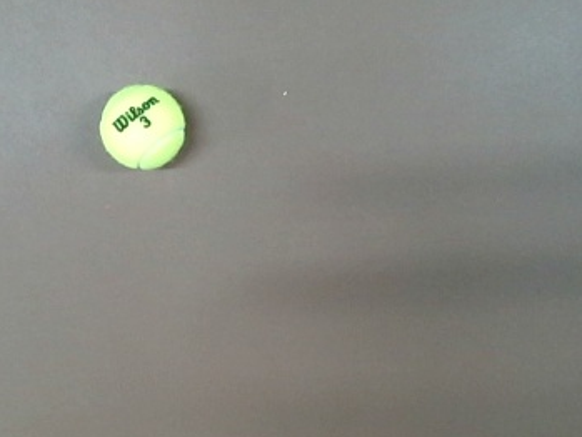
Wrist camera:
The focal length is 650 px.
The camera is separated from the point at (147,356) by 58.3 centimeters.
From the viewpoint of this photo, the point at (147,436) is 59.4 centimeters away.
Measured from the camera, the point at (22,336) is 56.8 centimeters away.
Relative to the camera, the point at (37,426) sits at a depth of 58.1 centimeters.
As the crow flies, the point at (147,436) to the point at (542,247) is 40.1 centimeters.
